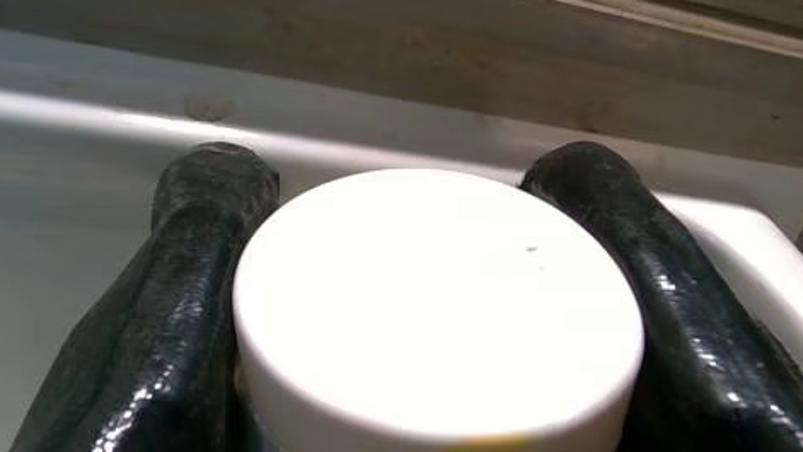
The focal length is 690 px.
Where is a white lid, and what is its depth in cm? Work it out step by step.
Pixel: (435, 336)
Edge pixels: (238, 329), (639, 358)
Size in the image = sqrt((639 - 238)^2 + (358 - 329)^2) = 402 px
Actual size ≈ 3.5 cm
Depth = focal length * actual size / size in the image = 690 * 3.5 / 402 = 6.0 cm
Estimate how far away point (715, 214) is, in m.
0.14
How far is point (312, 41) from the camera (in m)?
0.12
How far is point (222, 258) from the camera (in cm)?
7.0
